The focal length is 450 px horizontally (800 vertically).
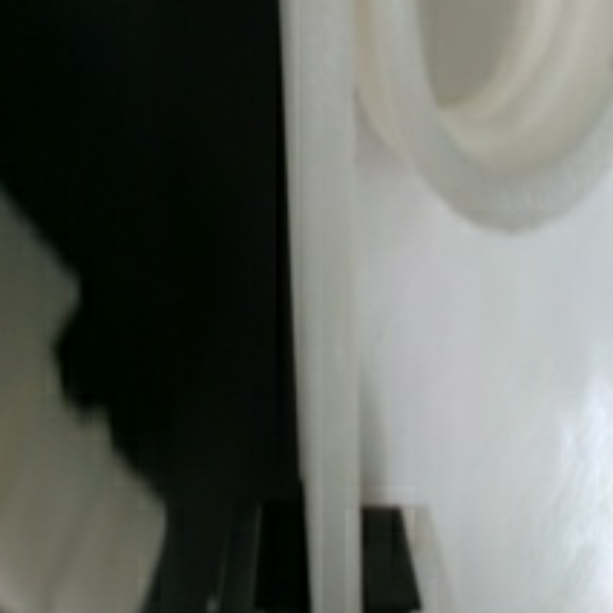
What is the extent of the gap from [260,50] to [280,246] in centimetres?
2.4

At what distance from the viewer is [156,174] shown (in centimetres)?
7.9

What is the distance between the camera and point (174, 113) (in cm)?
7.8

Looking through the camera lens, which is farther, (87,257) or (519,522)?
(519,522)

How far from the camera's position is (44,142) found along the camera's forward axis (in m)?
0.077

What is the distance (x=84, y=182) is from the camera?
3.10 inches

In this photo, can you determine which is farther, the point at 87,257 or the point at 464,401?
the point at 464,401

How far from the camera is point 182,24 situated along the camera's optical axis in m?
0.075

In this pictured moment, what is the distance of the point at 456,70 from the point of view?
93mm

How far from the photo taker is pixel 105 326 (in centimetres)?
8.4

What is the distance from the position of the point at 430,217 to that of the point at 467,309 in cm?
1.5

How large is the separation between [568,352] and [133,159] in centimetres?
9.8

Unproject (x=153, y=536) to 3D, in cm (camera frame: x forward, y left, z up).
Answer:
(7.3, 2.4, -2.1)

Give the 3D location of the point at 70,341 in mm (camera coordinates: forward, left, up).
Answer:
(84, 43, -4)

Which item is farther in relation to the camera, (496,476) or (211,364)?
(496,476)

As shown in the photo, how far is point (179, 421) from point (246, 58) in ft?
0.134

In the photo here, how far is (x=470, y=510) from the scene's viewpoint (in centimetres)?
11.2
